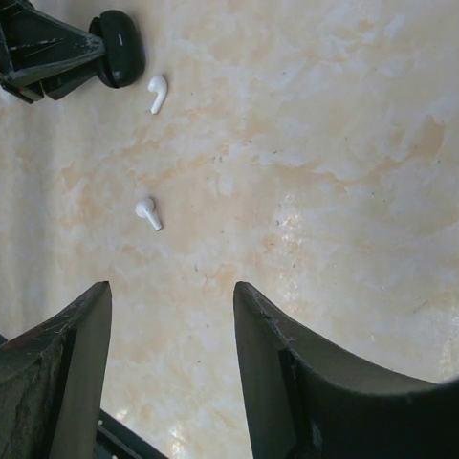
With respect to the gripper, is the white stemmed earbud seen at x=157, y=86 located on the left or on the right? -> left
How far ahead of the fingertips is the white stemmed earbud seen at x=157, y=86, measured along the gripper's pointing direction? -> 231mm
